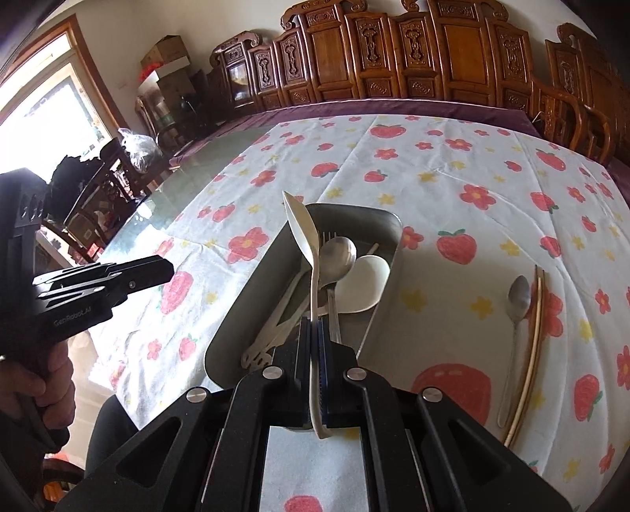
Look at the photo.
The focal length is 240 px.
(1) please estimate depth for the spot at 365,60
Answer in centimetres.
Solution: Its depth is about 86.9cm.
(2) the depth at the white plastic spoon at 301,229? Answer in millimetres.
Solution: The camera is 152mm from the white plastic spoon at 301,229.
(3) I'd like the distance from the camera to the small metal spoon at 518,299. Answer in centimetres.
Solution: The depth is 17.0cm.
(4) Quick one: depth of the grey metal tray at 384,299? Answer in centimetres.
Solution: It's roughly 18.6cm from the lens.
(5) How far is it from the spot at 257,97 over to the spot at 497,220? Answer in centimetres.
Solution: Somewhere around 163.0cm.
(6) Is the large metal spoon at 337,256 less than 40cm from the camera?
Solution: Yes.
